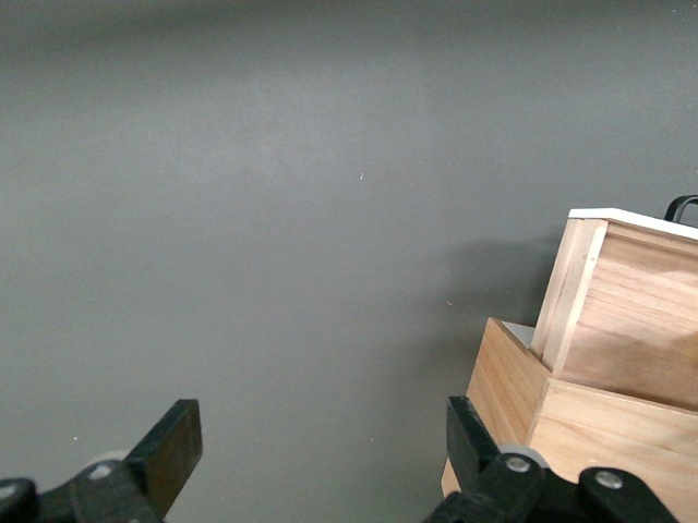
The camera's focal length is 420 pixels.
Using depth, how far is the spot at column 433, row 437 from the spot at column 87, row 114? Give it in millimetres. Return JSON. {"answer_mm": 648}
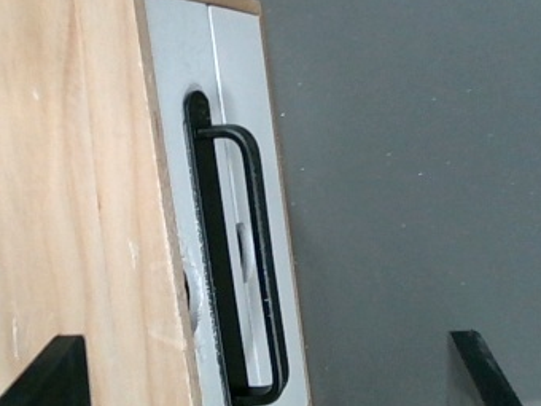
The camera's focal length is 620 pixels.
Using depth, how far is the spot at column 217, row 94 from the spot at column 151, row 128? Give it in millimetres. Return JSON. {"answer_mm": 93}
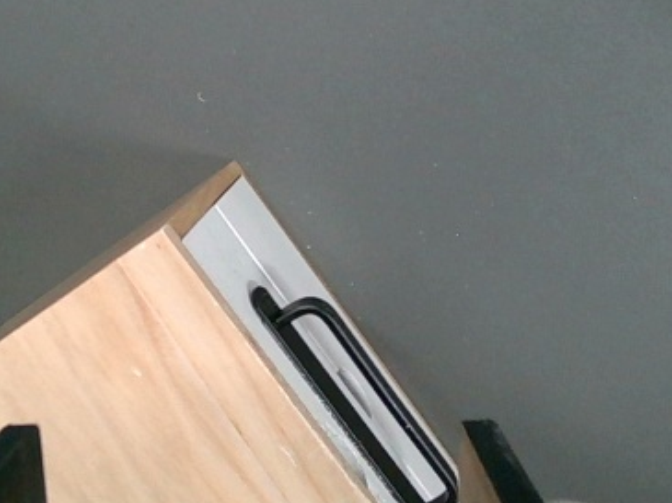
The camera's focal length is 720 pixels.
Using depth, how far is the spot at column 278, row 124 from the spot at column 367, row 391? Give it in millimetres. Return JSON. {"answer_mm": 220}
